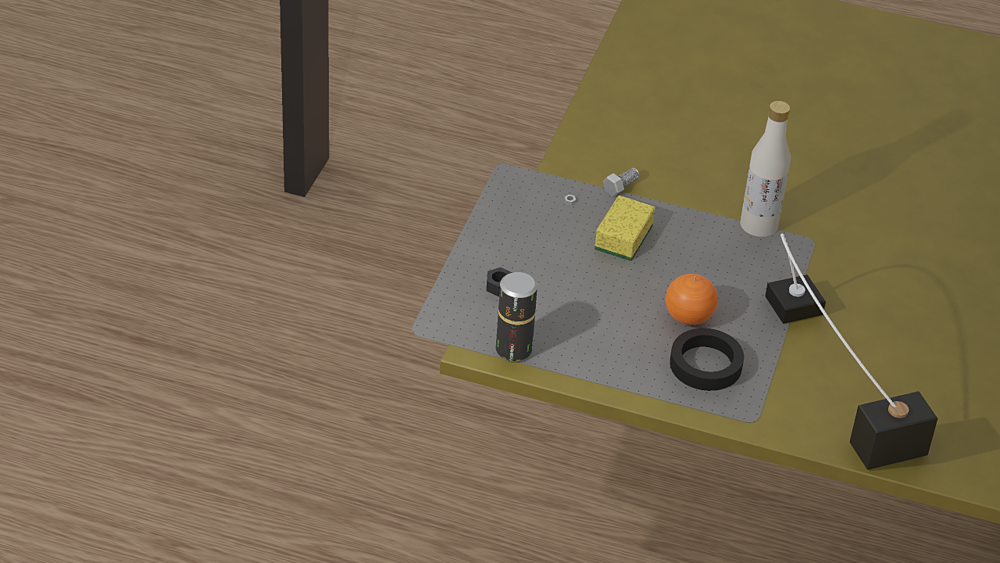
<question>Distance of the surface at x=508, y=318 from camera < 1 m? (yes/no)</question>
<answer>No.</answer>
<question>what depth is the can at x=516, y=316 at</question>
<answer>2.97 m.</answer>
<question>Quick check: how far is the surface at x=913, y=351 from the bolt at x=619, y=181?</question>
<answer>0.54 m.</answer>
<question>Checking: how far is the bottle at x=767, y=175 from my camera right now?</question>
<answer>3.19 m.</answer>
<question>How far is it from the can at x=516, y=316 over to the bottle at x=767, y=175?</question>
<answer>0.49 m.</answer>
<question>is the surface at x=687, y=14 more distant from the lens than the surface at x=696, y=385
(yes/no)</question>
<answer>Yes.</answer>
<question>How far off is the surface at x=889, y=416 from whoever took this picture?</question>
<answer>2.88 m.</answer>
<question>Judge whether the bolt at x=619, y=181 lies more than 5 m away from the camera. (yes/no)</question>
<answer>No.</answer>
